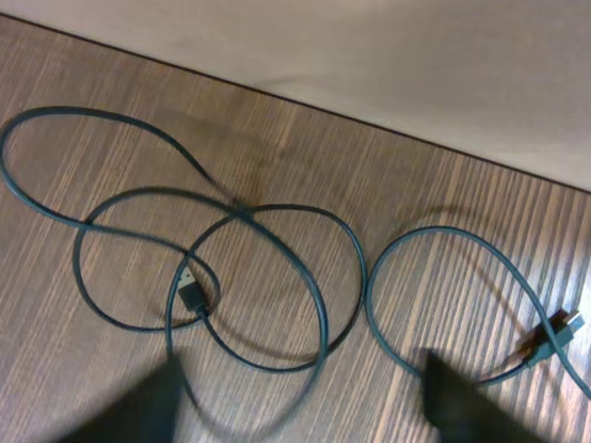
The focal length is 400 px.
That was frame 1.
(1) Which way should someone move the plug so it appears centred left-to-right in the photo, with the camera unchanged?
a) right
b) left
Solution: a
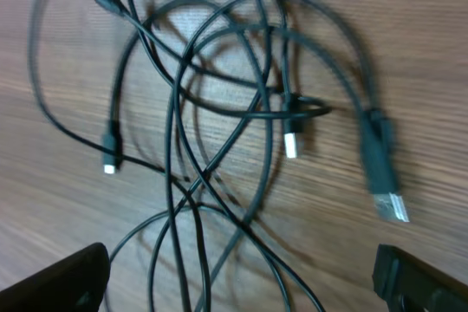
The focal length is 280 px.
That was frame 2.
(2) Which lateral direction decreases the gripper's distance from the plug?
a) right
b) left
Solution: a
